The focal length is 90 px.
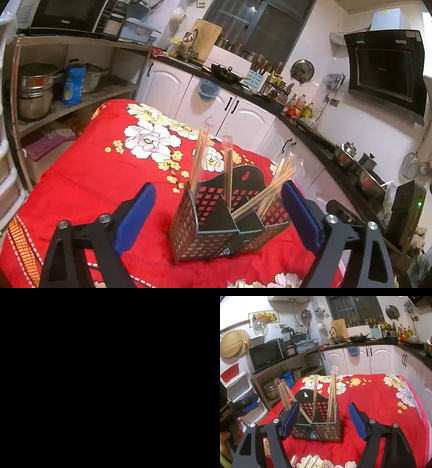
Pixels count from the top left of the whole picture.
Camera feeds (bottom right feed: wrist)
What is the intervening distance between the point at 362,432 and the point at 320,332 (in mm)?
1917

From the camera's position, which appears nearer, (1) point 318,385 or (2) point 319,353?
(1) point 318,385

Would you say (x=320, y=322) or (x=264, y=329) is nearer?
(x=264, y=329)

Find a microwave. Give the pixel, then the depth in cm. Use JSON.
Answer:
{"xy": [266, 356], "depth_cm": 75.6}

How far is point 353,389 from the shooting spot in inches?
16.93

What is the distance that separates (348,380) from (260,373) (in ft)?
2.663

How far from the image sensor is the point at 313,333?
5.430 ft

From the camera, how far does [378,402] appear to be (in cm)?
30.7

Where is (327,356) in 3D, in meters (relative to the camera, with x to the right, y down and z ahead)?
(0.025, -0.458, 1.502)

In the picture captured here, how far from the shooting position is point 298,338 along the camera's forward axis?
1.297m

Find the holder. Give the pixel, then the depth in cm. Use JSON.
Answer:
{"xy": [318, 420], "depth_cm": 24.1}

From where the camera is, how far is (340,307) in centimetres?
148.3

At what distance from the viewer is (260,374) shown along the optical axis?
69.5 centimetres

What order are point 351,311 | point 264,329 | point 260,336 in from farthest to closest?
point 351,311
point 264,329
point 260,336

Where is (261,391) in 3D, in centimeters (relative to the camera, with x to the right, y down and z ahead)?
(-65.2, 9.9, 70.6)

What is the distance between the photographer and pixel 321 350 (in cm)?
148.4

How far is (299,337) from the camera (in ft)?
4.346

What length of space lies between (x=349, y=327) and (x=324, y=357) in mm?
871

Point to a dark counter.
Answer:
[417,352]
